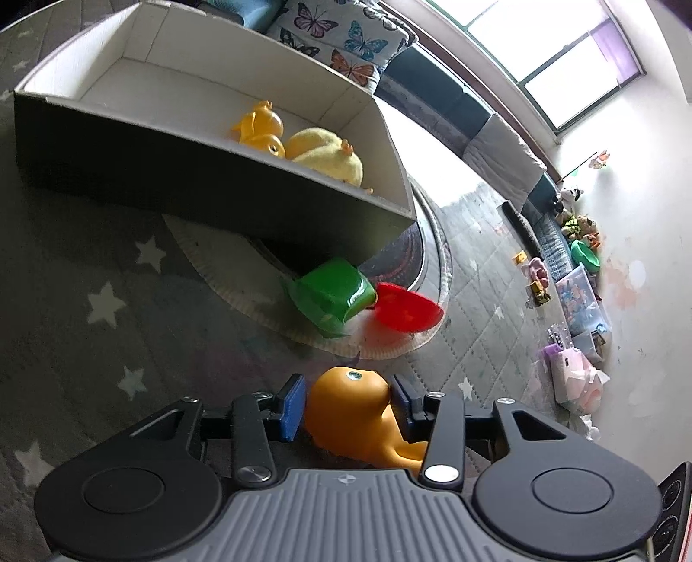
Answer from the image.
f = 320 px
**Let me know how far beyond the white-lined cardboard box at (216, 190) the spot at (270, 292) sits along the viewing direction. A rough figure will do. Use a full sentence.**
Taking the white-lined cardboard box at (216, 190) as the reference, the spot at (270, 292) is farther away by 38 mm.

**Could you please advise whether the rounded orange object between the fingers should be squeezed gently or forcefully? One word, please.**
Gently

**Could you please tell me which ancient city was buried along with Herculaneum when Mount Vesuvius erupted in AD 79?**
The Roman city of Pompeii was buried in that eruption.

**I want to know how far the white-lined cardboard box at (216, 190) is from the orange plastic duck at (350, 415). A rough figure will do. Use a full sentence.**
Going straight from the white-lined cardboard box at (216, 190) to the orange plastic duck at (350, 415) covers 139 mm.

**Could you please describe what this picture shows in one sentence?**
A gripper holds a rounded orange object above a grey star-patterned quilted surface, near green and red items and an open box with yellow objects inside, with a window and assorted toys in the background.

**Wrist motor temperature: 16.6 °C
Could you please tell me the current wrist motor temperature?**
It is 16.6 °C.

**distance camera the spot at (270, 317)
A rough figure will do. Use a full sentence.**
Seen from the camera, the spot at (270, 317) lies at a depth of 194 mm.

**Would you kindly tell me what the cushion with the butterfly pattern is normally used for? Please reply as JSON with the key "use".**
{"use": "supporting or cushioning someone who is sitting or resting"}

